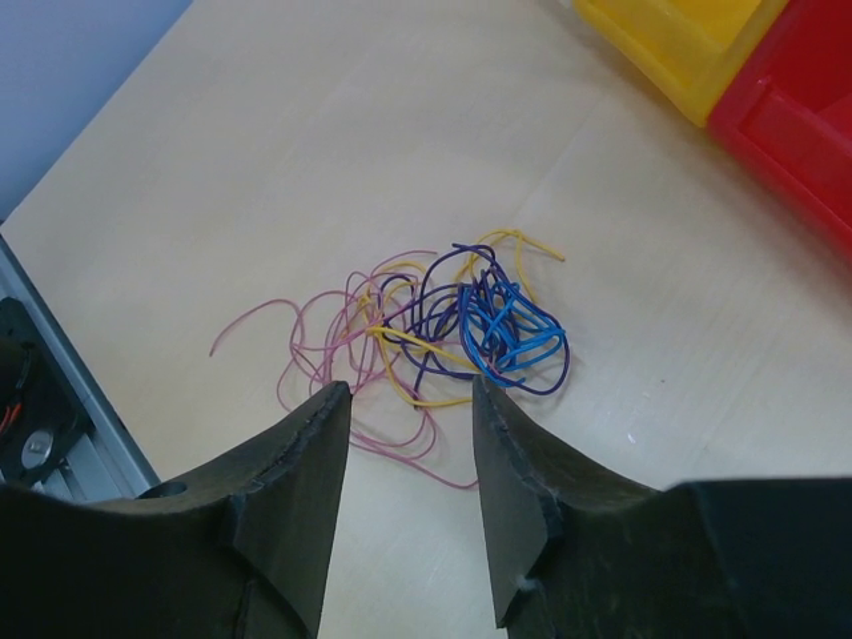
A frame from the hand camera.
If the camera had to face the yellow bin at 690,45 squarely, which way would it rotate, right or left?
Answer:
right
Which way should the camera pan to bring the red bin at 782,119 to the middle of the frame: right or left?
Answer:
right
